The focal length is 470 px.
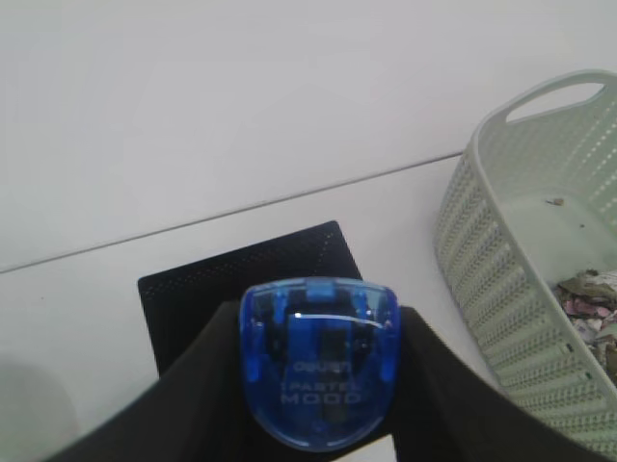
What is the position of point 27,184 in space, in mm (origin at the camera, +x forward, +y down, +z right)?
(279, -18, -165)

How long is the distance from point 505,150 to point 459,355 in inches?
4.63

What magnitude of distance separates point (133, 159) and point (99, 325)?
105mm

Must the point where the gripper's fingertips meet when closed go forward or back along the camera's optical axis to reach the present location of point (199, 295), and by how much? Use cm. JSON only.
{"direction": "forward", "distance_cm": 3.8}

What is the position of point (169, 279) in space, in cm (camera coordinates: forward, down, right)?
(15.4, 2.1, -4.5)

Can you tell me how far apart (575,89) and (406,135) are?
0.16m

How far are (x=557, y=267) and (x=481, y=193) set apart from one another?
0.407ft

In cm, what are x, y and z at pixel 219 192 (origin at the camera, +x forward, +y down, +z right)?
(29.4, -1.4, -5.6)

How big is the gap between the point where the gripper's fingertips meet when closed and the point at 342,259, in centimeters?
5.1

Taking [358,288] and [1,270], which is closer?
[358,288]

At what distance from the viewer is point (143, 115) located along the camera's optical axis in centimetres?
31.4

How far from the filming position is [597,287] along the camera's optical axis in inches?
10.52

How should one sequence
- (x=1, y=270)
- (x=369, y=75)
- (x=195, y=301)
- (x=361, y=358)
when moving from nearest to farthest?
(x=361, y=358)
(x=195, y=301)
(x=1, y=270)
(x=369, y=75)

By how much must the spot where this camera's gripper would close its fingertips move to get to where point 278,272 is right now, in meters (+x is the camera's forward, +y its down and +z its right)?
(0.047, -0.011, -0.013)

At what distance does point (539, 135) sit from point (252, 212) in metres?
0.17

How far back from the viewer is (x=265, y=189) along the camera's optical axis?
11.79 inches

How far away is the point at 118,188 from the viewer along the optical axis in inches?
11.26

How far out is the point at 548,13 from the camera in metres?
0.42

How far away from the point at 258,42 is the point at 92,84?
12.2cm

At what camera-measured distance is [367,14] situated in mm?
393

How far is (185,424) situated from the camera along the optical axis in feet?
0.23

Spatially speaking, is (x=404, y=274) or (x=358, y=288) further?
(x=404, y=274)

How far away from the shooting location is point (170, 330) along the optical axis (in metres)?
0.15

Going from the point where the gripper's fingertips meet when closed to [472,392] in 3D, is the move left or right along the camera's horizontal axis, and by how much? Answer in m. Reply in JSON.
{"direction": "right", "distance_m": 0.025}

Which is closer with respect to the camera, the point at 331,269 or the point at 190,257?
the point at 331,269

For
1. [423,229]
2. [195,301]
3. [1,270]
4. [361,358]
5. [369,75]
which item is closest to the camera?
[361,358]

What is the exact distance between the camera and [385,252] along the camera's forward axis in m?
0.29
